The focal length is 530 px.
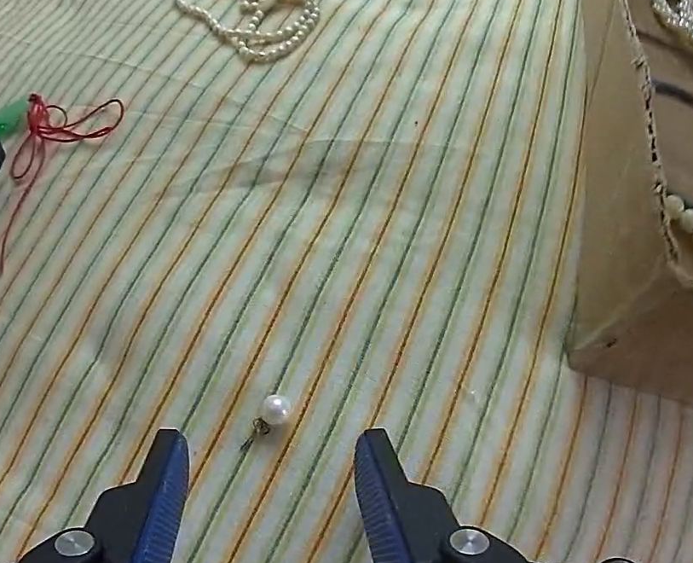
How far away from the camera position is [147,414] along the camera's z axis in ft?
0.450

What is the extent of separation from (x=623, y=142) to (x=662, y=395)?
0.074 meters

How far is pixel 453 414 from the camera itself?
0.447 ft

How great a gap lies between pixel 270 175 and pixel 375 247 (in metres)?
0.043

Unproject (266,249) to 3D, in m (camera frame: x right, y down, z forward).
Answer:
(-0.024, -0.010, 0.158)

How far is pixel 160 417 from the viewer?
0.137 meters

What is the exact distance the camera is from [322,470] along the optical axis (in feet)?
0.429

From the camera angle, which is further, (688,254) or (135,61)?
(135,61)

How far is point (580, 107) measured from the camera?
0.181 meters

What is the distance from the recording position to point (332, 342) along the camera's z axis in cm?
14.6

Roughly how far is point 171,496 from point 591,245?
13.0 cm

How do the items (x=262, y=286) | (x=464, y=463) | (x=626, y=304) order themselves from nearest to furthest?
(x=626, y=304)
(x=464, y=463)
(x=262, y=286)

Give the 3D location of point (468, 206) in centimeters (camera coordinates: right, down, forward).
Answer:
(3.9, -2.4, 16.3)

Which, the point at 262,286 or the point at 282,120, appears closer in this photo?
the point at 262,286

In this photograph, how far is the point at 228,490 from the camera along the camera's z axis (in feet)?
0.422

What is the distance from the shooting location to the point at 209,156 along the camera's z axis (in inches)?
6.84

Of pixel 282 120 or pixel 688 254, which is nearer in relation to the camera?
pixel 688 254

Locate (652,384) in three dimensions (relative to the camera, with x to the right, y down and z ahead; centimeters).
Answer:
(8.9, 2.7, 13.0)

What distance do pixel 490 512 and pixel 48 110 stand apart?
0.220m

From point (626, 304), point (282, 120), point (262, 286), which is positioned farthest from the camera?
point (282, 120)

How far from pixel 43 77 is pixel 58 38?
0.093ft

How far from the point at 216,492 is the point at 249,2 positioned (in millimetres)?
199

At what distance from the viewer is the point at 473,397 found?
0.453 ft
